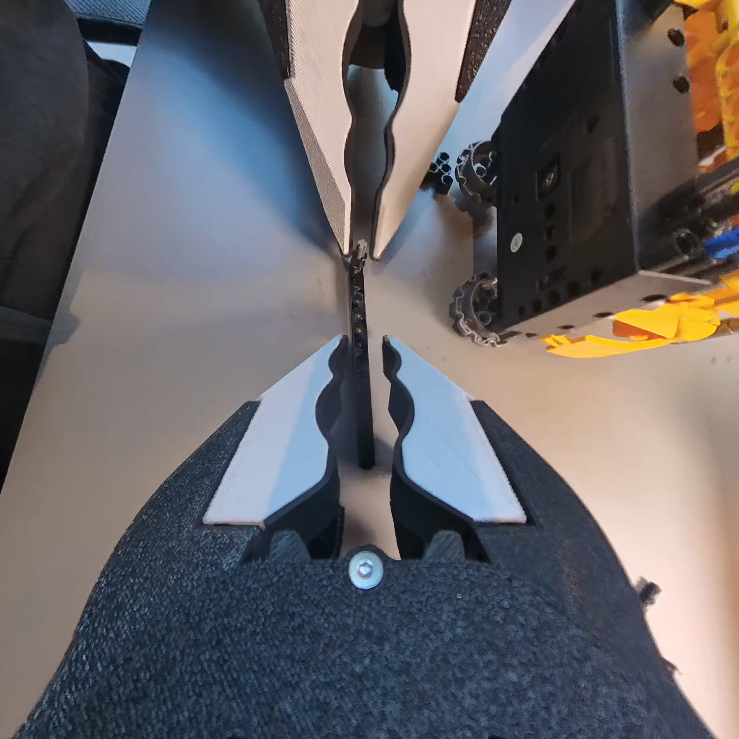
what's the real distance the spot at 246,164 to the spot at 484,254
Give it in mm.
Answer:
145 mm.
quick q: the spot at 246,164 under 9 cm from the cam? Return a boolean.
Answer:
False
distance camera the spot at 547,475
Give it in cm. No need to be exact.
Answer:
7 cm.
